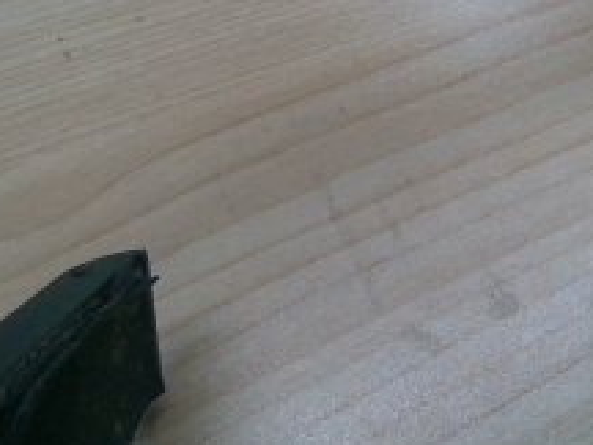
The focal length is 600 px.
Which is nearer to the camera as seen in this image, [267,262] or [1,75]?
[267,262]

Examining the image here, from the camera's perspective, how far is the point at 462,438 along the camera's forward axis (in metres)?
0.10

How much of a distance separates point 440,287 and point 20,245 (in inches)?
3.30

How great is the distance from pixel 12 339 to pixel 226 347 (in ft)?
0.15

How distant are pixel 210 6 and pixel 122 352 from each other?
102 millimetres

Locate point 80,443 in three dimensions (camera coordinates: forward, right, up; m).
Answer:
(0.072, -0.025, -0.026)

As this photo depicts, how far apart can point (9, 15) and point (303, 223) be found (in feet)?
0.33

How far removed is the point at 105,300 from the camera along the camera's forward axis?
0.08 meters

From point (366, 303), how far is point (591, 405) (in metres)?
0.04

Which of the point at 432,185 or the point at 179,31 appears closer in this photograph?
the point at 432,185

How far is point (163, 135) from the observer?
135 millimetres

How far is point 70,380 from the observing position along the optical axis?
0.07 meters

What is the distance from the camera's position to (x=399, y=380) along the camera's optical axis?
10.2 cm

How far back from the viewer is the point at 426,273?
111 mm

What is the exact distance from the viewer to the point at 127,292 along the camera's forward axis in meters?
0.08

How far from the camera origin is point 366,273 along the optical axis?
0.11m

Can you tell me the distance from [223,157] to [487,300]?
6.2 centimetres

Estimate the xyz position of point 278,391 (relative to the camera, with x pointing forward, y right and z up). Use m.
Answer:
(0.104, -0.003, -0.029)

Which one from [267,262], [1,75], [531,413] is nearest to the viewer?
[531,413]

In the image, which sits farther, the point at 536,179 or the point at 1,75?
the point at 1,75

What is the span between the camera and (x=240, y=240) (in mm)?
120

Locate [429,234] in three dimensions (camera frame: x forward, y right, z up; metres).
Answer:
(0.115, 0.026, -0.002)

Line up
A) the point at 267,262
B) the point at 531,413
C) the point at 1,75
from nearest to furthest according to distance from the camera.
the point at 531,413 → the point at 267,262 → the point at 1,75
